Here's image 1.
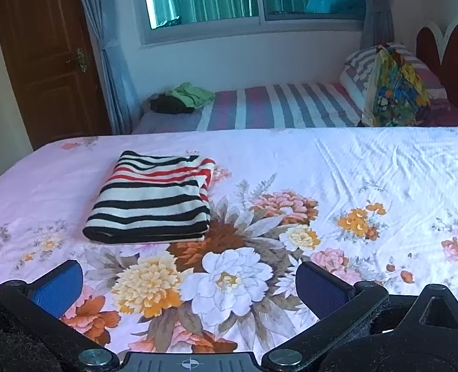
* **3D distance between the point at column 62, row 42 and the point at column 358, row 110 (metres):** 2.0
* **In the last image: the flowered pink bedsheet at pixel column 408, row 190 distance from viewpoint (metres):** 0.6
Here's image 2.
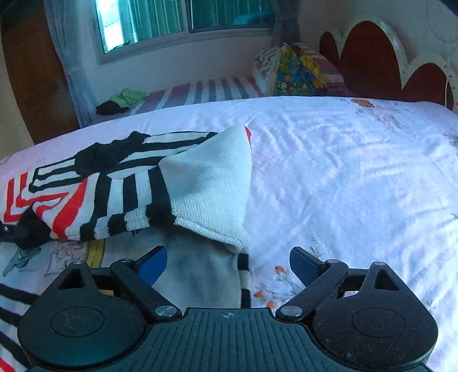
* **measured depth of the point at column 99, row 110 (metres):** 1.3
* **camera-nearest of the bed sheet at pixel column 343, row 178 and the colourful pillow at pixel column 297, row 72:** bed sheet
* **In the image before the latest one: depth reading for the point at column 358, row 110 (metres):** 1.6
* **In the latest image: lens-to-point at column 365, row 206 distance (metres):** 0.2
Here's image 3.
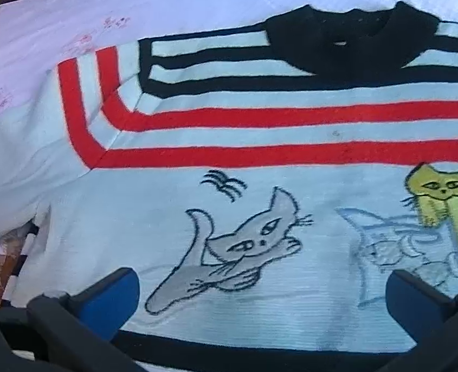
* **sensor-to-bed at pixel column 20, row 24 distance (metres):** 0.5
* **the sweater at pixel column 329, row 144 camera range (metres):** 0.3
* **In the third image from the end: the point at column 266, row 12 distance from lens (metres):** 2.0
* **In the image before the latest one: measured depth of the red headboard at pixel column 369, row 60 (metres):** 0.9
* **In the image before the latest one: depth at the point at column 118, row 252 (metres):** 0.2
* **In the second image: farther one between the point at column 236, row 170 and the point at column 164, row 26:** point at column 164, row 26
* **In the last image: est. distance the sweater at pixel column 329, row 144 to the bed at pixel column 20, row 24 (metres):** 0.5
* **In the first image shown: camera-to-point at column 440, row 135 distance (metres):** 0.7
